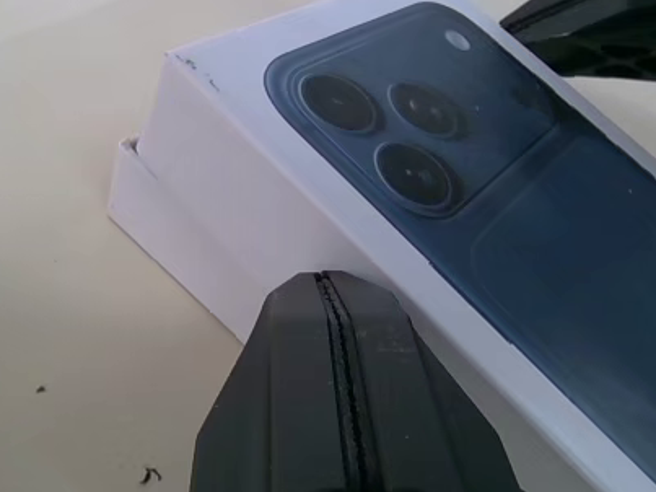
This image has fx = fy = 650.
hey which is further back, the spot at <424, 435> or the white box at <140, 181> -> The white box at <140, 181> is deeper.
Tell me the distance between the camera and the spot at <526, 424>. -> 93 millimetres.
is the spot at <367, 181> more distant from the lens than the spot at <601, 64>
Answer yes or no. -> no
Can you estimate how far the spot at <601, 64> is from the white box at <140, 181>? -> They're about 115 millimetres apart.
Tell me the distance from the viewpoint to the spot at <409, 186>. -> The camera is 111 millimetres from the spot at <409, 186>.
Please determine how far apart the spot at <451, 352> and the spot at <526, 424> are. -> Approximately 14 millimetres.
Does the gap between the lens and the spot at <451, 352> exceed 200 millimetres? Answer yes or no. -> no
